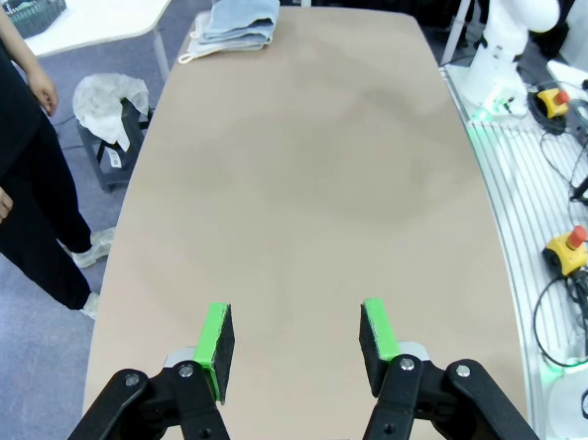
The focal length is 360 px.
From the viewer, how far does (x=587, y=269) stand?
0.600 metres

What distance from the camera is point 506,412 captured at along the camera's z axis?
0.073 m

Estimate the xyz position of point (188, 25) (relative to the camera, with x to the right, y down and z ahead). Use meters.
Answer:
(-0.816, -1.513, 2.426)

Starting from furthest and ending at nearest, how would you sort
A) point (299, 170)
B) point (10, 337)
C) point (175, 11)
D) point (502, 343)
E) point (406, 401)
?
point (175, 11) > point (10, 337) > point (299, 170) > point (502, 343) > point (406, 401)

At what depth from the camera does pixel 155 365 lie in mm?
412

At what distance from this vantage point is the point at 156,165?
0.578 m

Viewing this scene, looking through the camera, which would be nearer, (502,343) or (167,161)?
(502,343)

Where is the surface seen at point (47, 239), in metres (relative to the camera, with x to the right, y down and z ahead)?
(-0.704, 0.054, 0.855)

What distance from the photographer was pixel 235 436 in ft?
1.215

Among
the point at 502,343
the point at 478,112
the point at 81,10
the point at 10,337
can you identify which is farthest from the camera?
the point at 10,337

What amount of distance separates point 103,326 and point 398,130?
22.77 inches

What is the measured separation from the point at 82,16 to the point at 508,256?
1.436 meters

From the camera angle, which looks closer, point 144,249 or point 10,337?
point 144,249

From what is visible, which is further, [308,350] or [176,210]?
[176,210]

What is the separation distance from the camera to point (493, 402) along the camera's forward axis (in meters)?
0.078

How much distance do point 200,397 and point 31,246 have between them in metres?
0.976

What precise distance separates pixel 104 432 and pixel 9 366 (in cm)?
176.8

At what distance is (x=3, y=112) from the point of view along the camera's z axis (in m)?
0.579

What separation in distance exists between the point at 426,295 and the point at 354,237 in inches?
5.21

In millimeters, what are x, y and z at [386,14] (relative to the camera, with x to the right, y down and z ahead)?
(254, -570, 860)

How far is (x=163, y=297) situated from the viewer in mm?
460

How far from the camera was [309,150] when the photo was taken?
0.591 metres

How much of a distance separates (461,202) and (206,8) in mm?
2857
